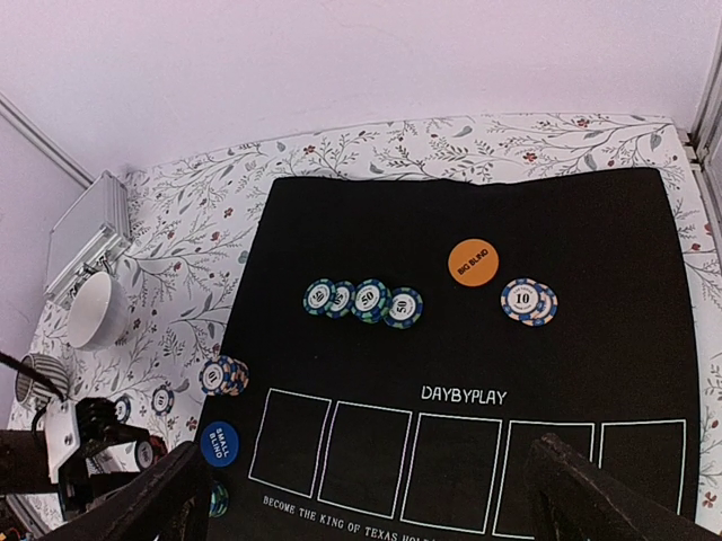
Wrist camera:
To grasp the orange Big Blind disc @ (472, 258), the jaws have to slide right.
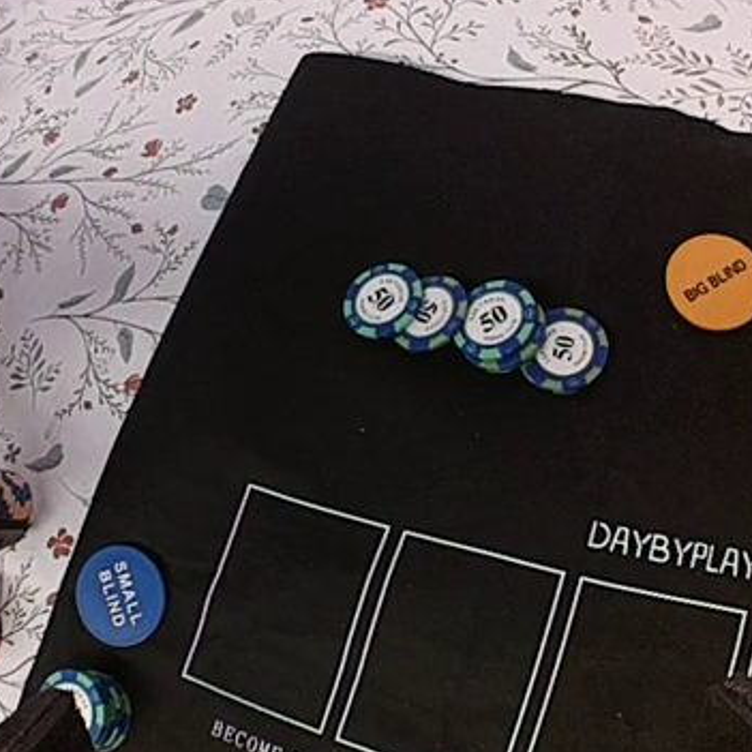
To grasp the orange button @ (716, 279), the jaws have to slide right.
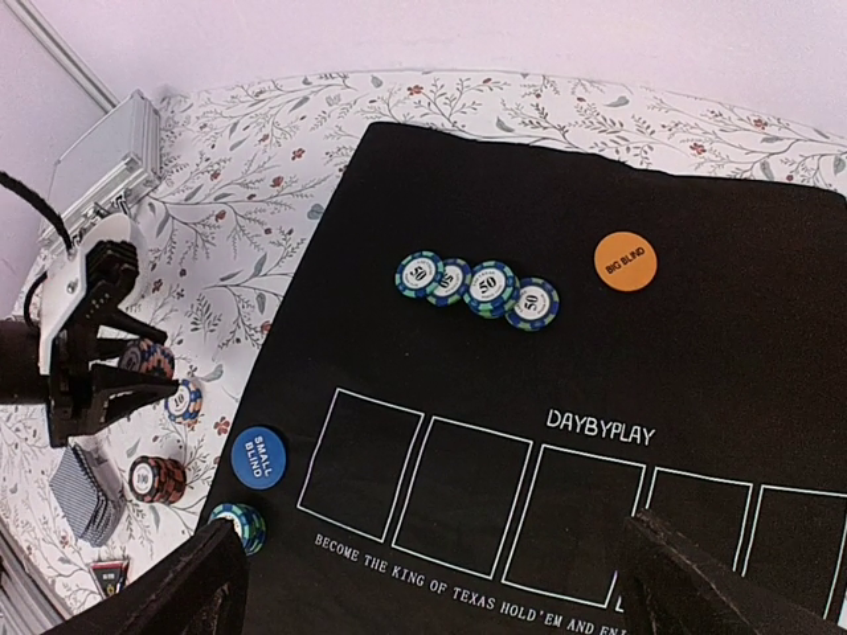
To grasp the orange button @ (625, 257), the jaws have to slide right.
